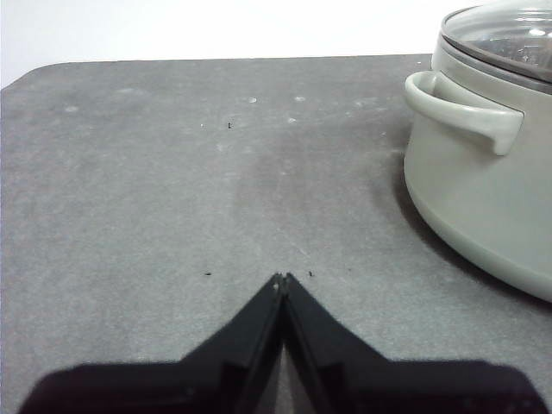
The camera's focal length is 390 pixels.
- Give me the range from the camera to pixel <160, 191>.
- Approximately 35.7 cm
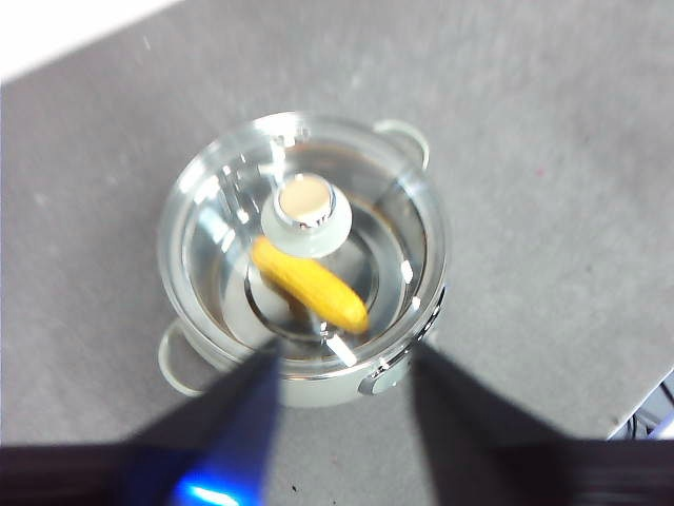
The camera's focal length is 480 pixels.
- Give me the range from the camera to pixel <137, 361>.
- Approximately 49.1 cm
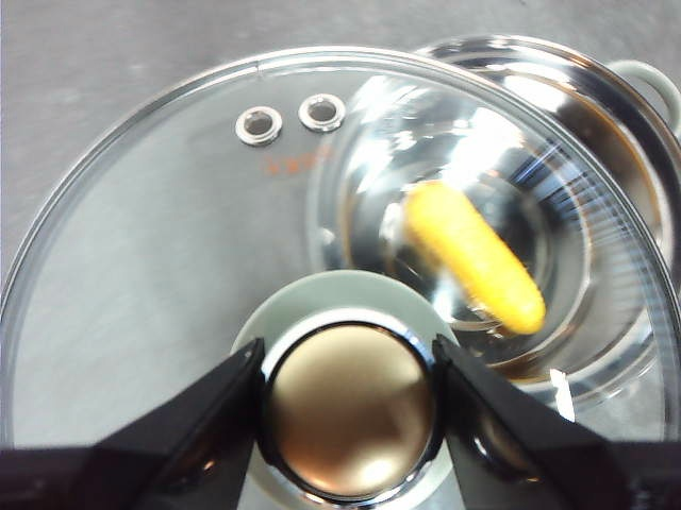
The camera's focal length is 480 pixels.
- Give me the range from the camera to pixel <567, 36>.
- Approximately 47.8 cm
